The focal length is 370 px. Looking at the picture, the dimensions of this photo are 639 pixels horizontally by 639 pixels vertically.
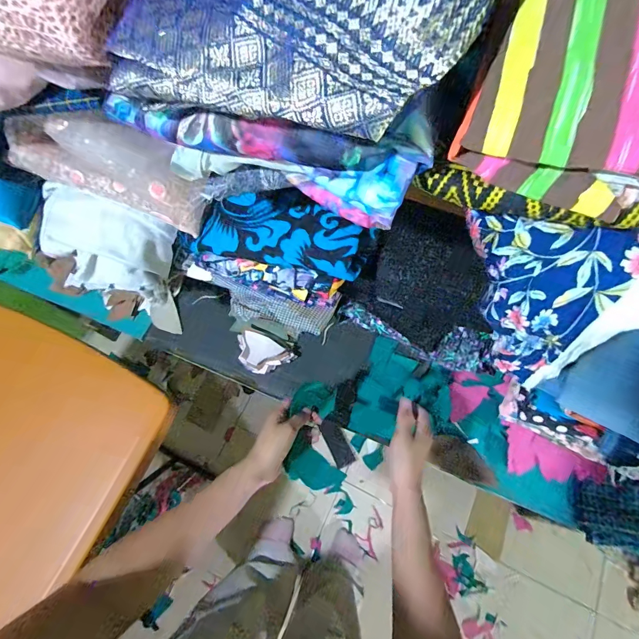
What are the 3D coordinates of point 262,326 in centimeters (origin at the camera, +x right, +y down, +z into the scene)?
(-11.2, 1.3, 72.0)

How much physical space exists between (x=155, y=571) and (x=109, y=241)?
35.7 cm

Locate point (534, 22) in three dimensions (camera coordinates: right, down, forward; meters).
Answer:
(0.098, -0.135, 0.168)

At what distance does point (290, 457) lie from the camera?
20.59 inches

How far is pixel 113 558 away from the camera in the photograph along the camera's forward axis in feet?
1.15

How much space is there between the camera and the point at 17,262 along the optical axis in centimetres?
80.3

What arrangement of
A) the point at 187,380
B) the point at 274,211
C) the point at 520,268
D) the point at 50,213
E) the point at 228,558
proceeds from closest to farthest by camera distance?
the point at 520,268 → the point at 274,211 → the point at 50,213 → the point at 228,558 → the point at 187,380

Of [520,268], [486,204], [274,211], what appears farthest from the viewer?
[274,211]

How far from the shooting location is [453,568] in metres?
1.13

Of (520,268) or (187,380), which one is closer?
(520,268)

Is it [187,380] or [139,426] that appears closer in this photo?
[139,426]

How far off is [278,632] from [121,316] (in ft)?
2.75

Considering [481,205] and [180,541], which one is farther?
[180,541]

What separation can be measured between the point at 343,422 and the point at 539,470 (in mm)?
696

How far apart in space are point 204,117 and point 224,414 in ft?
4.03

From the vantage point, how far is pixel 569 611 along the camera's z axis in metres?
1.09

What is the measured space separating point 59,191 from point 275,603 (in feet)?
3.38

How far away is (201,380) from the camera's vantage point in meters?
1.32

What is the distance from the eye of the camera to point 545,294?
0.21 metres

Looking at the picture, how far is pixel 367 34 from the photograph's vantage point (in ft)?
0.52

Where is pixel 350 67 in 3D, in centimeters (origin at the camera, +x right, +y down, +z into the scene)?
(1.3, -10.8, 15.8)

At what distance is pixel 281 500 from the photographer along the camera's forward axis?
1.21 metres

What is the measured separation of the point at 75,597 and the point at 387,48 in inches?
17.91
